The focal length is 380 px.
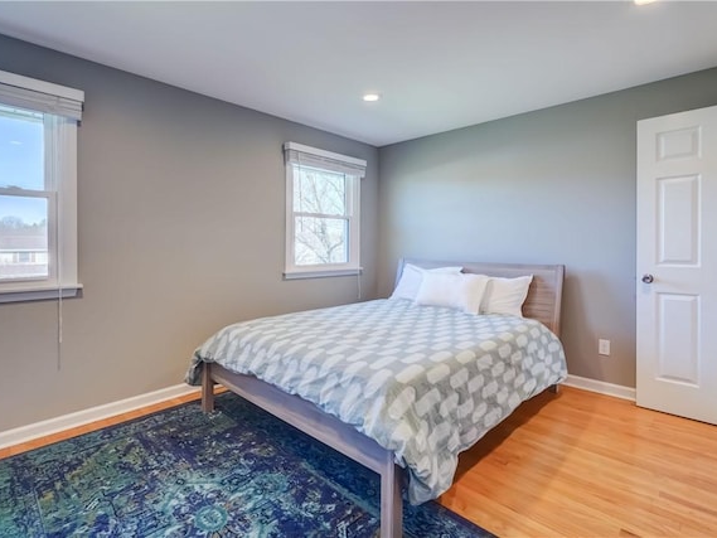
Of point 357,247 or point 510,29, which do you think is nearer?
point 510,29

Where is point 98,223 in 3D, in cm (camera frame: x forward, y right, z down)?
(241, -170, -30)

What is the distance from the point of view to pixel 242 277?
126 inches

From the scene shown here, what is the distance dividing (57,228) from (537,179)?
3611 millimetres

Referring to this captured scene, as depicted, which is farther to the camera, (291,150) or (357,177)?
(357,177)

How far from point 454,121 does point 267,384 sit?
2876 mm

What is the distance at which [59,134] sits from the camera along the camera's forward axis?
225 centimetres

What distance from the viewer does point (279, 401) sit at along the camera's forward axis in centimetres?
204

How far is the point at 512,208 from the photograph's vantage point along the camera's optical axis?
3.48m

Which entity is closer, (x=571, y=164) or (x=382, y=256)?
(x=571, y=164)

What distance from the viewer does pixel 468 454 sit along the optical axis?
2.12m

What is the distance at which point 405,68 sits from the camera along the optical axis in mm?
2511

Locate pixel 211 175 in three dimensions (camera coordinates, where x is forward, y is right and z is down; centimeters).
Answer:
(297, -118, -74)

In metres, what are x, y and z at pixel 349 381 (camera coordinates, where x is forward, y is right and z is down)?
(1.65, -0.04, 0.49)

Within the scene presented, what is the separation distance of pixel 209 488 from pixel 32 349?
1.44m

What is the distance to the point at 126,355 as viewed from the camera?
256cm

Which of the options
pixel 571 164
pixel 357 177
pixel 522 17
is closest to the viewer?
pixel 522 17

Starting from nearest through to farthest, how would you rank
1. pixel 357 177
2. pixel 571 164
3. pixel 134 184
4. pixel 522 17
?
pixel 522 17 < pixel 134 184 < pixel 571 164 < pixel 357 177

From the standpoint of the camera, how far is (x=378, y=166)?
4.51 meters

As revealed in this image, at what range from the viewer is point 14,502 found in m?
1.63

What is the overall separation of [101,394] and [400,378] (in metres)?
2.12

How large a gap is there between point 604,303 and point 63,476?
3677 millimetres

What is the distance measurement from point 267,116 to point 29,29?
164 cm
